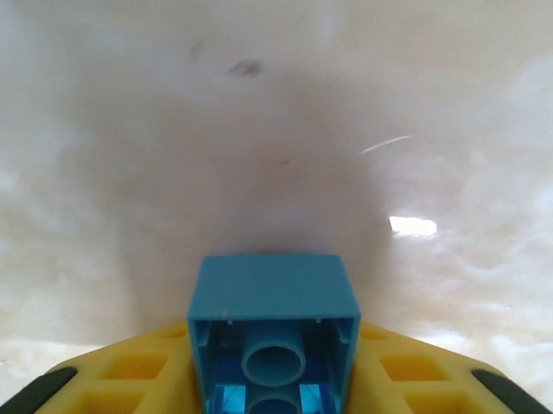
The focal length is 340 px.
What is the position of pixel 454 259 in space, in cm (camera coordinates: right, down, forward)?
(4.7, 1.3, 8.6)

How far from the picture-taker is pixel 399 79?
6.7cm

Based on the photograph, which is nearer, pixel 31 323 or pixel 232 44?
pixel 232 44

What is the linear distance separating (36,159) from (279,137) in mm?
52

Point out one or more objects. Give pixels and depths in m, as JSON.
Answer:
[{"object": "blue lego", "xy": [273, 297], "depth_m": 0.067}]

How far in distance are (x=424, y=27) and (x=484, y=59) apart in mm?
14

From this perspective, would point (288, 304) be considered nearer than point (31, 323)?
Yes

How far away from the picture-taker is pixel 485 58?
6.6 centimetres

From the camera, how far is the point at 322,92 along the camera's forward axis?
68mm

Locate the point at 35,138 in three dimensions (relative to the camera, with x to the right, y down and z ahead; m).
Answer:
(-0.049, -0.015, 0.069)

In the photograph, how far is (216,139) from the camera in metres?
0.07

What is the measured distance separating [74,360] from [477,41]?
0.327ft

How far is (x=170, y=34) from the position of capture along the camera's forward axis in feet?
0.20

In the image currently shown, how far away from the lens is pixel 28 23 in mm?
61

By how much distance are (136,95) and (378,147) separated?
0.05 meters

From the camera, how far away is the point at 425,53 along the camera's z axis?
65 millimetres

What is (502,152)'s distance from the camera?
74 mm
